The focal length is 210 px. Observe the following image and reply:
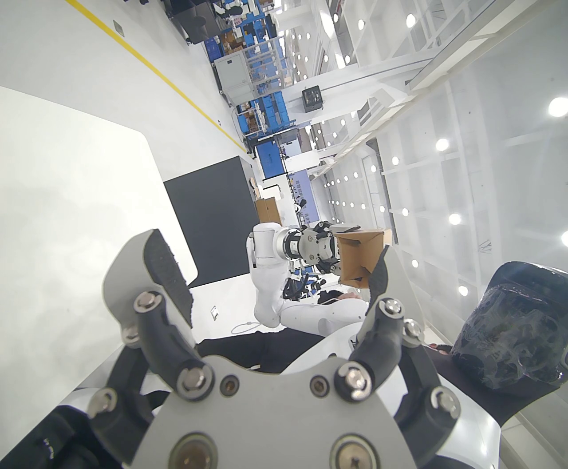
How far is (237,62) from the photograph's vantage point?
16.451ft

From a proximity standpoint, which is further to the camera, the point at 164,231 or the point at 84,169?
the point at 164,231

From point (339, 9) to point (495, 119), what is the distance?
474.4 cm

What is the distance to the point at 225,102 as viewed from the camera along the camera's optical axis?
216.76 inches

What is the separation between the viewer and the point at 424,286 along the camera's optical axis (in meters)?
6.115

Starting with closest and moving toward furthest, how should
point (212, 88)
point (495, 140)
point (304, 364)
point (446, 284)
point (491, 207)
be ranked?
point (304, 364) → point (495, 140) → point (491, 207) → point (212, 88) → point (446, 284)

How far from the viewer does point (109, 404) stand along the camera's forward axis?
0.061m

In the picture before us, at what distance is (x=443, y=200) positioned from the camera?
15.782ft

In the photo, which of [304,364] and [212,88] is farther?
[212,88]

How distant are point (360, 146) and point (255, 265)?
7839mm

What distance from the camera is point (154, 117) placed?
213.6cm

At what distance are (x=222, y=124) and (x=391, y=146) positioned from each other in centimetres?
465.5

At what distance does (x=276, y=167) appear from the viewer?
6.732 m

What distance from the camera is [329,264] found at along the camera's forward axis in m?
0.424

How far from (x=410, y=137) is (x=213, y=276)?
19.963 ft

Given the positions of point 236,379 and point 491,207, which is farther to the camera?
point 491,207

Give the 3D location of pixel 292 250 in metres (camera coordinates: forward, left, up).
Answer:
(0.463, -0.034, -0.028)

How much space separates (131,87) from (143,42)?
907 millimetres

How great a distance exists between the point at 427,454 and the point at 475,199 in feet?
19.207

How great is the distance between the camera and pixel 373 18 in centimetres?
446.8

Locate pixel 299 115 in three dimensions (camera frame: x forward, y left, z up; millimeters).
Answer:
(5430, -581, 3164)

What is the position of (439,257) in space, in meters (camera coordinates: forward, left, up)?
(5.311, -4.186, -0.525)

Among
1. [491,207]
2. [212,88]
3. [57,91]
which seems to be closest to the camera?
[57,91]
